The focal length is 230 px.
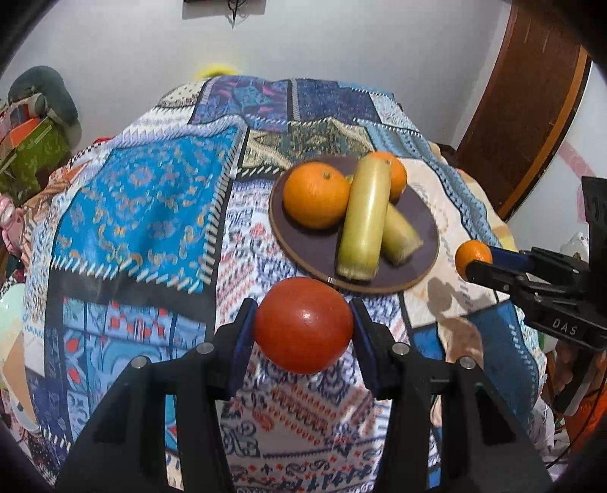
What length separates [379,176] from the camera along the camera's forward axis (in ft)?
0.651

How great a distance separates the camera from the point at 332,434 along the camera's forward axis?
0.406 feet

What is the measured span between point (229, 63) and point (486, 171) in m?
2.072

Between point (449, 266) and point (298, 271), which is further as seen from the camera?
point (449, 266)

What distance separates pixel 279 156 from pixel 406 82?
1541 mm

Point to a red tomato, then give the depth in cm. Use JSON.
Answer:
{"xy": [304, 324], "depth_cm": 9.1}

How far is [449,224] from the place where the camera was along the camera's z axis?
0.948ft

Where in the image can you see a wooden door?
(524, 95)

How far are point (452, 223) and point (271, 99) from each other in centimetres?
43.6

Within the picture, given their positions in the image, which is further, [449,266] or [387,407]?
[449,266]

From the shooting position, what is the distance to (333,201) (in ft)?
0.670

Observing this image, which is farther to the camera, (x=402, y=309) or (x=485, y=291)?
(x=485, y=291)

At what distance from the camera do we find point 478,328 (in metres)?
0.195

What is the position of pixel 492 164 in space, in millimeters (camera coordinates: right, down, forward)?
(1594, -677, 1416)

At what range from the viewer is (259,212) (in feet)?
0.757

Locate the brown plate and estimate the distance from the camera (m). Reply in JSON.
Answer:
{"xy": [421, 228], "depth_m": 0.251}

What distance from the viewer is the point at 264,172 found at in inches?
11.10

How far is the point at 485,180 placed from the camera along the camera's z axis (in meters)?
1.527

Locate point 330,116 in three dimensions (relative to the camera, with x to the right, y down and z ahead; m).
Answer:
(0.052, -0.258, 0.418)
